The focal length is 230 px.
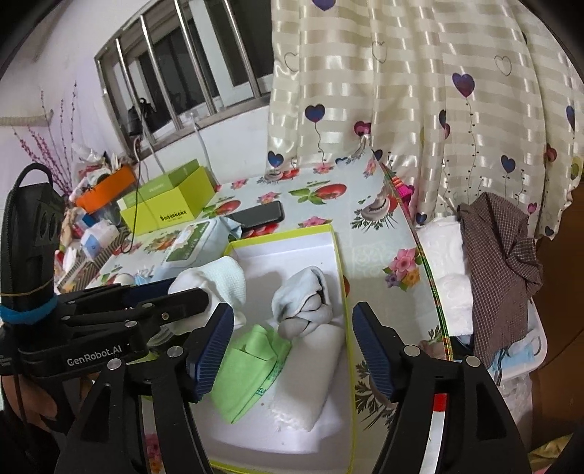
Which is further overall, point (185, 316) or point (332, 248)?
point (332, 248)

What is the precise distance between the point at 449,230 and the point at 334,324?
1.338 feet

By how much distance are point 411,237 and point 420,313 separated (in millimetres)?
94

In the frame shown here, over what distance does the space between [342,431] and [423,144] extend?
0.539 m

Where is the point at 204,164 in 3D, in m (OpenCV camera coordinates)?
(-0.269, -0.256, 0.623)

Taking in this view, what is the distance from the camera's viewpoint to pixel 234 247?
0.328 metres

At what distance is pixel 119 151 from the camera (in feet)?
2.046

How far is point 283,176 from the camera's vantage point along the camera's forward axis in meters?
0.580

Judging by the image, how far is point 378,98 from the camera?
0.373m

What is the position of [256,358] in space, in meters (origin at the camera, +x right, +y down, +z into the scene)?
(-0.033, 0.102, 0.188)

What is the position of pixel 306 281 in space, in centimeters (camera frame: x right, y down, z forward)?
(1.3, 2.9, 19.2)

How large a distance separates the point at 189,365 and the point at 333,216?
13.37 inches

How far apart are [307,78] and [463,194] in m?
0.515

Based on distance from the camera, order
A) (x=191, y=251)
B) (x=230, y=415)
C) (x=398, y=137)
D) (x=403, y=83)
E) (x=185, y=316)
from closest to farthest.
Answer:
1. (x=185, y=316)
2. (x=230, y=415)
3. (x=191, y=251)
4. (x=403, y=83)
5. (x=398, y=137)

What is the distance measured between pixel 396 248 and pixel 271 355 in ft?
0.624

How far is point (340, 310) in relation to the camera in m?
0.219

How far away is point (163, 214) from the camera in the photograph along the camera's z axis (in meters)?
0.523

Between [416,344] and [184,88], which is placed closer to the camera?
[416,344]

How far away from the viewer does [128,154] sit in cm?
62.1

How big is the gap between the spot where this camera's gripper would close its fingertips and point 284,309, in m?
0.068

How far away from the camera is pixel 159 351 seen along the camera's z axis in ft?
0.610

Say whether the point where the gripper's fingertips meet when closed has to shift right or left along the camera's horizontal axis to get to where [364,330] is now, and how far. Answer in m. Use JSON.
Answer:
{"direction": "right", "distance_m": 0.033}

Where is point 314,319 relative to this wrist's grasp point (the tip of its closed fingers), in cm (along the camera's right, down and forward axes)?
(1.8, 2.3, 5.1)

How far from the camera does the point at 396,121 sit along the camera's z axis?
1.377 feet

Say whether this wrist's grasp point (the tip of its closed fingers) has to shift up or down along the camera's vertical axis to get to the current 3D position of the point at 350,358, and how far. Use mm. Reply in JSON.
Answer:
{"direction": "down", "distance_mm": 51}

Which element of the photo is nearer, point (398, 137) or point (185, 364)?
point (185, 364)

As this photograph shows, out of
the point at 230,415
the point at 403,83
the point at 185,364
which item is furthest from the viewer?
the point at 403,83
